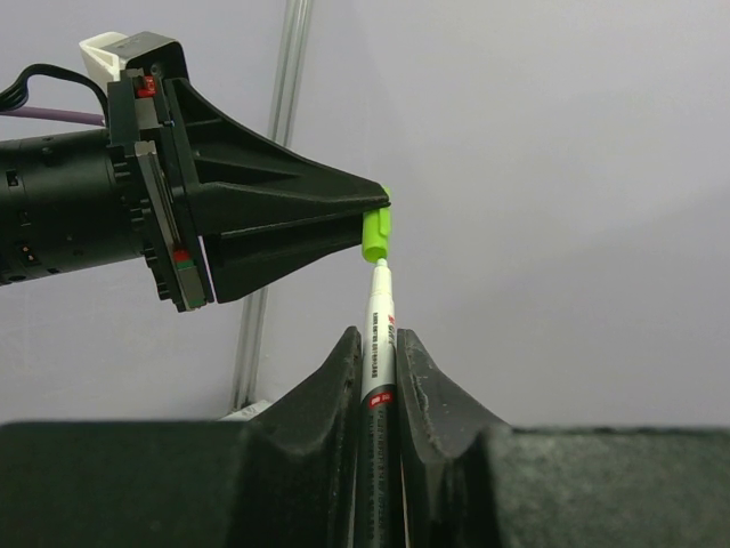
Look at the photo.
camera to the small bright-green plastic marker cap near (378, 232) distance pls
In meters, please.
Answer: 0.201 m
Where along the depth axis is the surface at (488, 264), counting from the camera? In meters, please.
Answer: 0.733 m
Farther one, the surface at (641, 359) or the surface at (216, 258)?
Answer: the surface at (641, 359)
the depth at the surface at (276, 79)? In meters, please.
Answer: 0.887 m
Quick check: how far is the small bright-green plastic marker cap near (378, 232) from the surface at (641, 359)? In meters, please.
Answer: 0.590 m
